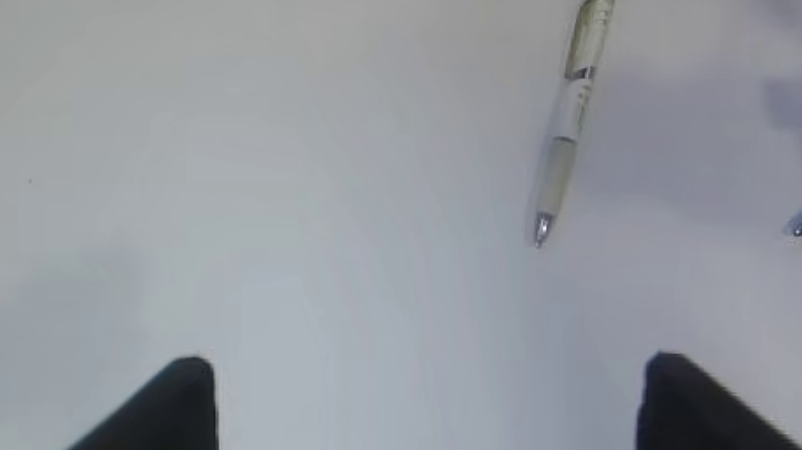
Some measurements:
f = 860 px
how far forward along the tool axis is the pen seen at column 594, row 16 relative to the finger tips
In cm, please.
Answer:
33.6 centimetres
On which side, left or right, of the fingers is the pen seen at column 594, row 16?
Answer:
right
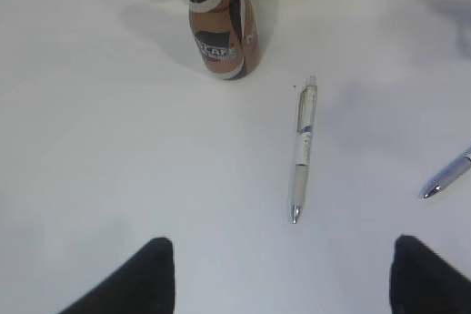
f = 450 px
how far forward along the tool axis is the coffee bottle seen at column 222, row 20 relative to the finger tips
In cm, please.
Answer:
27.8 centimetres
On which side, left or right, of the fingers is the coffee bottle seen at column 222, row 20?
Answer:
left
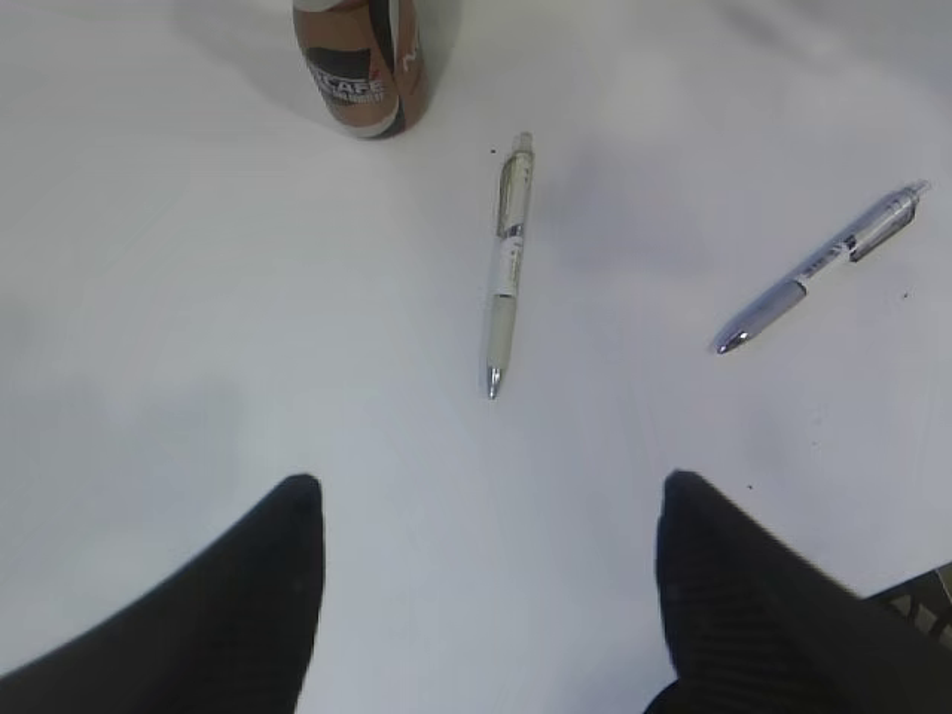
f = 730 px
how far forward along the tool axis is the coffee bottle seen at column 359, row 43 relative to the finger tips
In cm, please.
Answer:
24.8 centimetres
On which side, left or right, of the fingers is the coffee bottle seen at column 359, row 43?
Answer:
left
